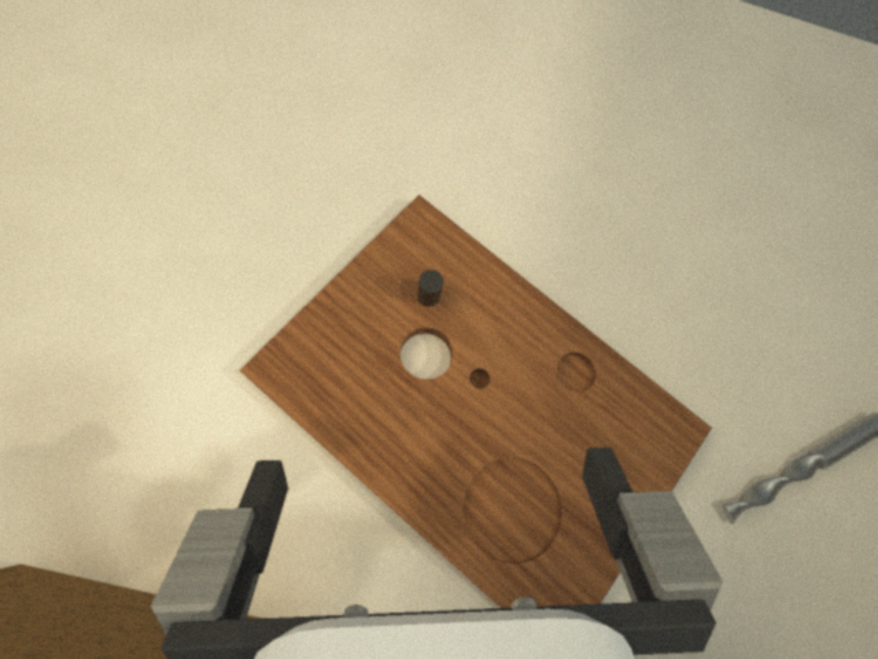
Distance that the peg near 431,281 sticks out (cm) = 2.0
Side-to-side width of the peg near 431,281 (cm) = 1.2
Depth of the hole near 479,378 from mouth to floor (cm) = 1.0
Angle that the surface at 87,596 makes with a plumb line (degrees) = 0
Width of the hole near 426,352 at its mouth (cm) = 2.6
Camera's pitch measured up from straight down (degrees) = 18
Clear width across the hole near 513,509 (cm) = 4.5
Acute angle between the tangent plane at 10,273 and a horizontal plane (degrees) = 0
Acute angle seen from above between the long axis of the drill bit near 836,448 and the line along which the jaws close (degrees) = 24
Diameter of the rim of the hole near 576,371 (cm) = 2.0
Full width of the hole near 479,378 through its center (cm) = 1.0
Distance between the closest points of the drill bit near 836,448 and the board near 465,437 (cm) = 2.5
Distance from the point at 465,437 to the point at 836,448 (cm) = 18.7
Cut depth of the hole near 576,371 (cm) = 0.5
